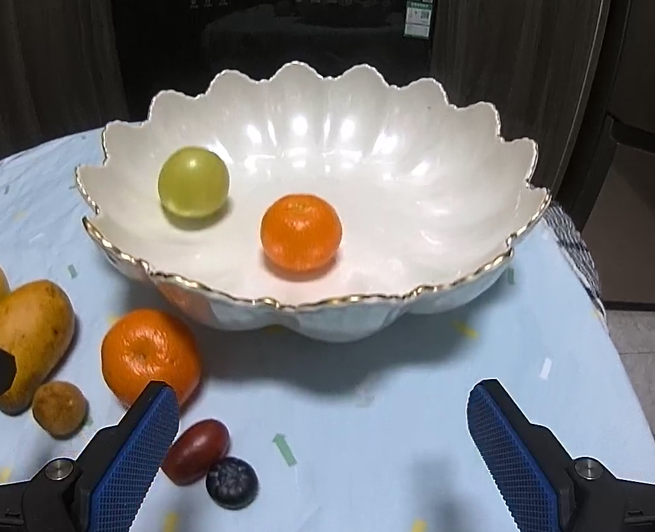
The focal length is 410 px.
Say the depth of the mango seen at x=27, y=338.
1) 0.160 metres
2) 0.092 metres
1)
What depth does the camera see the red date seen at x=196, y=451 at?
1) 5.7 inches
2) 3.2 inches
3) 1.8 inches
1)
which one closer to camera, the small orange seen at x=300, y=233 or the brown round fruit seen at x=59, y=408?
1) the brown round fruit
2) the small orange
1)
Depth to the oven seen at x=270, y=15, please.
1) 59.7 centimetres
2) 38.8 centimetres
1)
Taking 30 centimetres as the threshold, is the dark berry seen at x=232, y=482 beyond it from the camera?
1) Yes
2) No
2)
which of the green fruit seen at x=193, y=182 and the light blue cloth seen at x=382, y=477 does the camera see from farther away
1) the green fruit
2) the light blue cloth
1)
